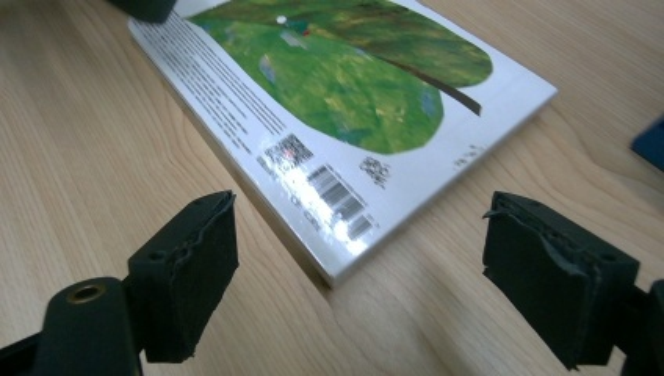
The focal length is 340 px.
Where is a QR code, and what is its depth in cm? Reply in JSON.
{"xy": [288, 152], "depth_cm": 13.9}
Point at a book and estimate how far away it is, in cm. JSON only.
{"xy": [353, 99], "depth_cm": 15.0}
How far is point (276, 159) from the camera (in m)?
0.138
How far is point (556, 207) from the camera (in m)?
0.140
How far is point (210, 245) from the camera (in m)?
0.075
